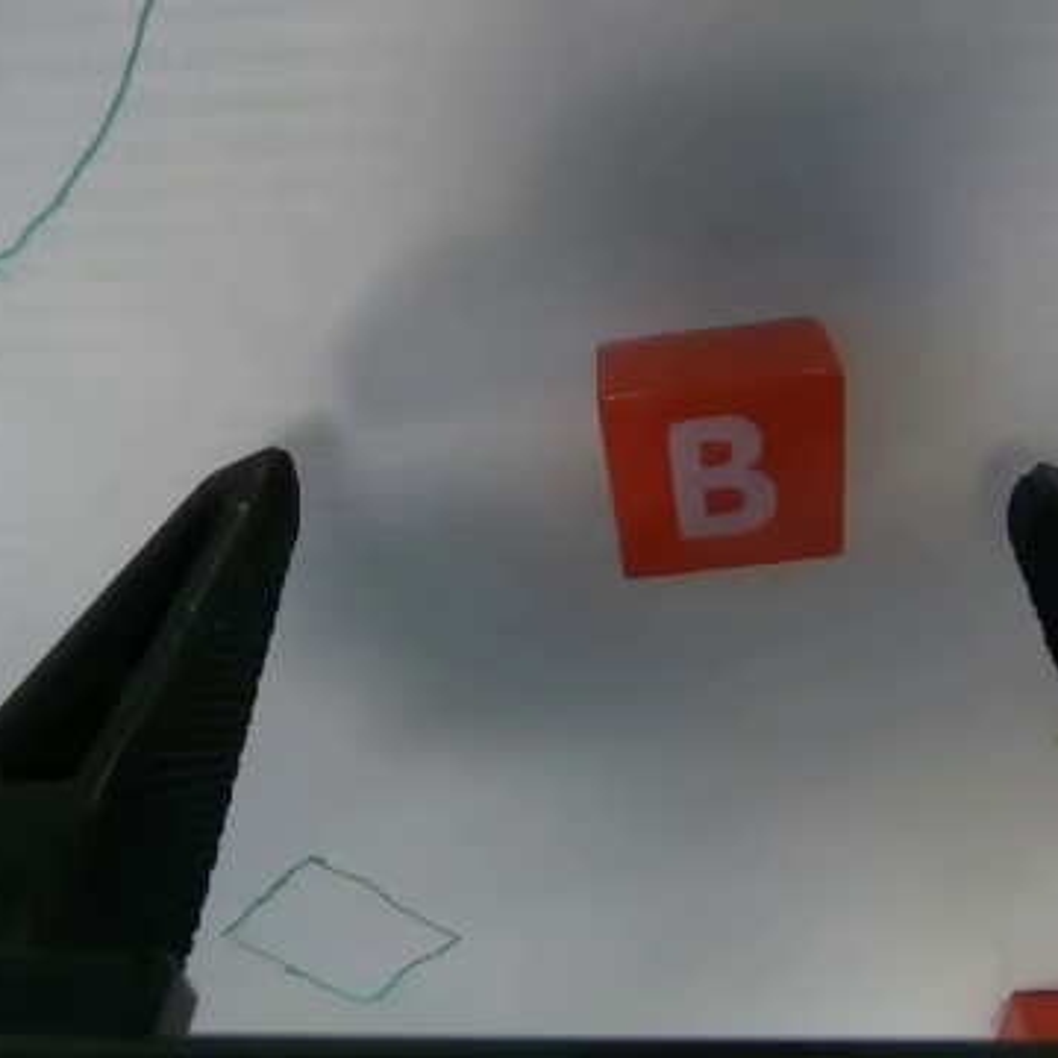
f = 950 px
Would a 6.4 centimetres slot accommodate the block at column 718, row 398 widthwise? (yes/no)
Yes.
